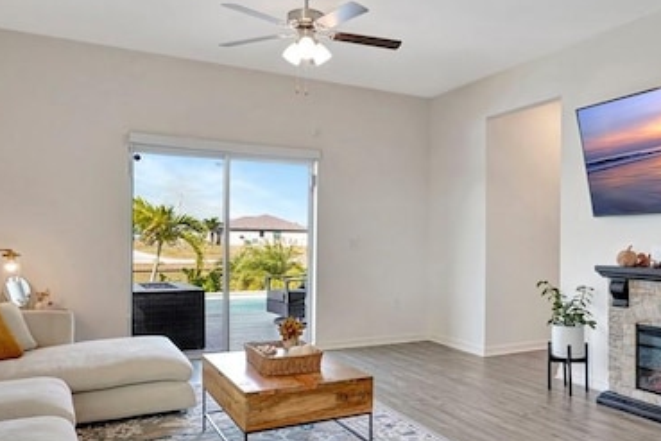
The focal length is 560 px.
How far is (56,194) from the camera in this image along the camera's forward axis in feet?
18.0

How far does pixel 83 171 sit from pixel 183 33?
1616 millimetres

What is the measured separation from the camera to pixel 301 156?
6.40 meters

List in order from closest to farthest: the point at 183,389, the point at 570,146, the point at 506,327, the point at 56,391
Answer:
the point at 56,391, the point at 183,389, the point at 570,146, the point at 506,327

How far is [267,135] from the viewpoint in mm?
6301

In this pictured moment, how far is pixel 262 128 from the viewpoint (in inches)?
247

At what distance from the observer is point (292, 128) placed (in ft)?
21.0

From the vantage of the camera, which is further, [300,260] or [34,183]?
[300,260]

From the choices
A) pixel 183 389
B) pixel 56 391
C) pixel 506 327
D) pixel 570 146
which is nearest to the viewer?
pixel 56 391

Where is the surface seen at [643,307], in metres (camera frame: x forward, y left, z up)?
(3.93, -2.37, -0.65)

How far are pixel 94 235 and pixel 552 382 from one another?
177 inches

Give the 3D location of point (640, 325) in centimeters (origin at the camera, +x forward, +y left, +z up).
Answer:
(396, -236, -79)

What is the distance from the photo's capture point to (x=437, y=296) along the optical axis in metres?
6.84

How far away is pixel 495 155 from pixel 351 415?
4042 millimetres

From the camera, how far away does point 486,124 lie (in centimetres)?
612

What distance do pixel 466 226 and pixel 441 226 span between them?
1.64 feet

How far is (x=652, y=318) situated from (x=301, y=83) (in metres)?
4.36

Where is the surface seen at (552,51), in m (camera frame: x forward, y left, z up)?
(5.15, -2.08, 1.57)

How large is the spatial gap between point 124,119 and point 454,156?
3.59m

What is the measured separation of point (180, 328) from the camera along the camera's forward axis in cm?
587

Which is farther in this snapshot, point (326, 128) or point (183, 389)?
point (326, 128)

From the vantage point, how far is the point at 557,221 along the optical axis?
653 centimetres

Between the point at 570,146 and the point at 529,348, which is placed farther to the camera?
the point at 529,348
